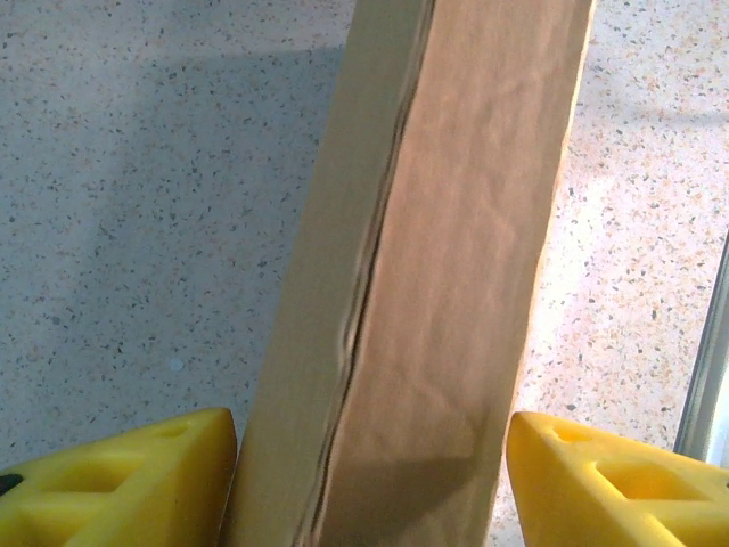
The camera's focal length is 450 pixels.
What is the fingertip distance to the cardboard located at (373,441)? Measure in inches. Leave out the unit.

0.6

